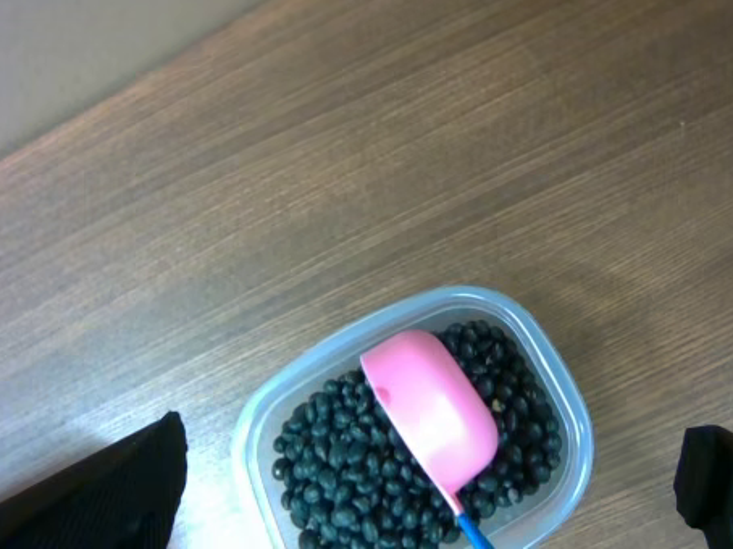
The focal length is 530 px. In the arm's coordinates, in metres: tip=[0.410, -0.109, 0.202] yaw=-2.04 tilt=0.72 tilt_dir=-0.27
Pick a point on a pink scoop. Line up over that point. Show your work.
Pink scoop: pixel (439, 417)
Where the gripper would land: (496, 424)
Offset right in the picture ≈ -0.021 m
Offset up in the picture ≈ 0.003 m
Picture right, in the arm's axes = (cos(yaw), sin(yaw)) = (cos(-2.04), sin(-2.04)) = (-0.452, -0.892)
Picture up, in the arm's axes = (-sin(yaw), cos(yaw)) = (0.892, -0.452)
Move = offset right × picture right + offset up × picture up = -0.021 × (-0.452, -0.892) + 0.003 × (0.892, -0.452) = (0.012, 0.017) m
Goal = tip + move = (0.410, -0.109) + (0.012, 0.017) = (0.422, -0.092) m
Length of the move = √(0.012² + 0.017²) = 0.021 m
Lined up before moving (within 0.02 m)? 0.021 ≥ 0.02, so no
